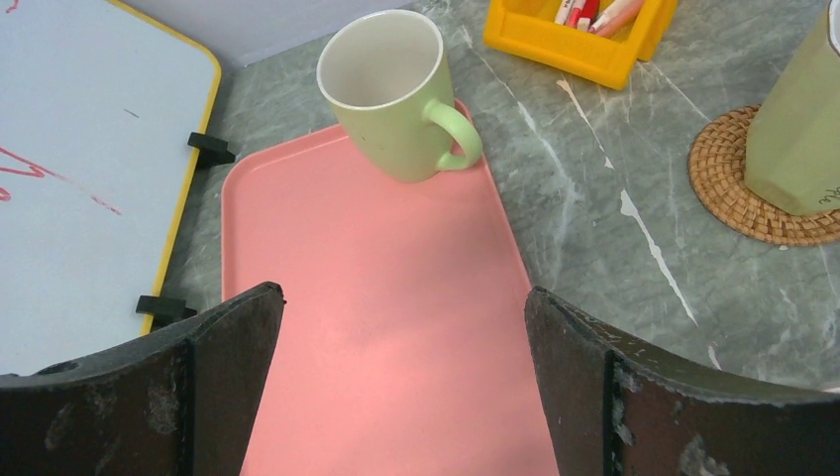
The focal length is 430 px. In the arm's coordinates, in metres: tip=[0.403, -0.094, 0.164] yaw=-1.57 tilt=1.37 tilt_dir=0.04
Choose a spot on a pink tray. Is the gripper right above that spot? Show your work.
Pink tray: pixel (400, 396)
Going straight down, the gripper lands at: (458, 369)
Gap right in the image ≈ -0.038 m
Gap up in the image ≈ -0.015 m
Image right, in the arm's axes = (cos(yaw), sin(yaw)) = (cos(-1.57), sin(-1.57)) = (0.001, -1.000)
Image up, in the arm's axes = (-sin(yaw), cos(yaw)) = (1.000, 0.001)
Move = gap right × image right + gap up × image up = -0.038 × (0.001, -1.000) + (-0.015) × (1.000, 0.001) = (-0.015, 0.038) m
Goal = tip + move = (0.403, -0.094) + (-0.015, 0.038) = (0.388, -0.056) m
Length of the move = √((-0.015)² + 0.038²) = 0.041 m
Lined up (within 0.02 m)? 0.041 ≥ 0.02, so no
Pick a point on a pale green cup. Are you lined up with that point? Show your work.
Pale green cup: pixel (383, 68)
Going straight down, the gripper lands at: (458, 369)
Gap right in the image ≈ -0.035 m
Gap up in the image ≈ 0.194 m
Image right, in the arm's axes = (cos(yaw), sin(yaw)) = (cos(-1.57), sin(-1.57)) = (0.001, -1.000)
Image up, in the arm's axes = (-sin(yaw), cos(yaw)) = (1.000, 0.001)
Move = gap right × image right + gap up × image up = -0.035 × (0.001, -1.000) + 0.194 × (1.000, 0.001) = (0.194, 0.035) m
Goal = tip + move = (0.403, -0.094) + (0.194, 0.035) = (0.597, -0.059) m
Length of the move = √(0.194² + 0.035²) = 0.197 m
Lined up (within 0.02 m)? 0.197 ≥ 0.02, so no
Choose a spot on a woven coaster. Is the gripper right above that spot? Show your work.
Woven coaster: pixel (733, 203)
Going straight down, the gripper lands at: (458, 369)
Gap right in the image ≈ 0.184 m
Gap up in the image ≈ 0.095 m
Image right, in the arm's axes = (cos(yaw), sin(yaw)) = (cos(-1.57), sin(-1.57)) = (0.001, -1.000)
Image up, in the arm's axes = (-sin(yaw), cos(yaw)) = (1.000, 0.001)
Move = gap right × image right + gap up × image up = 0.184 × (0.001, -1.000) + 0.095 × (1.000, 0.001) = (0.095, -0.184) m
Goal = tip + move = (0.403, -0.094) + (0.095, -0.184) = (0.498, -0.278) m
Length of the move = √(0.095² + (-0.184)²) = 0.207 m
Lined up (within 0.02 m)? 0.207 ≥ 0.02, so no
